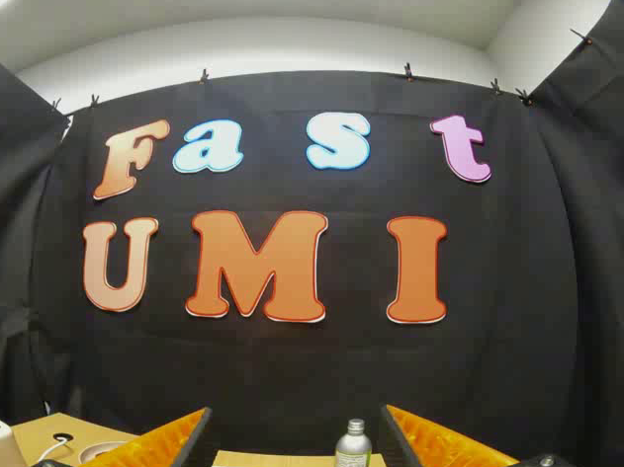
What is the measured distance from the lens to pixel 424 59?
1210mm

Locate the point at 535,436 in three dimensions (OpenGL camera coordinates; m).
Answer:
(0.675, -0.638, -0.586)

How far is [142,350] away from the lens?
0.777 metres

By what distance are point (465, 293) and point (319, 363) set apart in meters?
0.430

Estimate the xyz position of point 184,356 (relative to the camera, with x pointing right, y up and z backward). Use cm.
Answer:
(-34.3, -37.0, -75.8)

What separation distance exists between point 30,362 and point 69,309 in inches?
12.75

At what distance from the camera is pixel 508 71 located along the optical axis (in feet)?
3.833

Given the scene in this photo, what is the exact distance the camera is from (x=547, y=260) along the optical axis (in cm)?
77.3

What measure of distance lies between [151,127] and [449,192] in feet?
3.455

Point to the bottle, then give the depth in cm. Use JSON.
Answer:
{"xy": [351, 460], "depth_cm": 37.7}

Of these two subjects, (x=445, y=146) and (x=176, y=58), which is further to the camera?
(x=176, y=58)

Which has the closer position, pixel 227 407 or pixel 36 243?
pixel 227 407

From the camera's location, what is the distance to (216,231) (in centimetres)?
86.7

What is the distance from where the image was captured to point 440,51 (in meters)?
1.235

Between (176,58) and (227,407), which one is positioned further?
(176,58)

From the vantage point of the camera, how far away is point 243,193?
35.86 inches

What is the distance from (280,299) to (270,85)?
884 mm

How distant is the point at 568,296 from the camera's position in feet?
2.389
